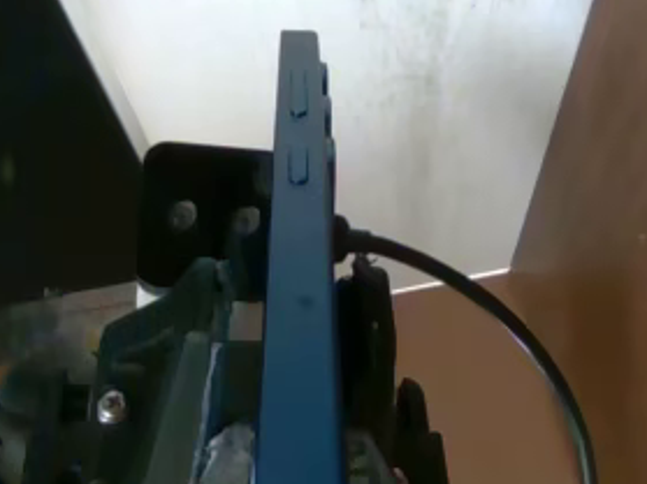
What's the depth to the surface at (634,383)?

62.6 cm

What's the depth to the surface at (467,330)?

95.5 cm

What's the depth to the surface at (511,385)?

91.9 cm

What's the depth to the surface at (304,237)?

10.7 cm

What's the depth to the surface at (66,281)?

85.0 cm

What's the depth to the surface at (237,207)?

21.8 cm

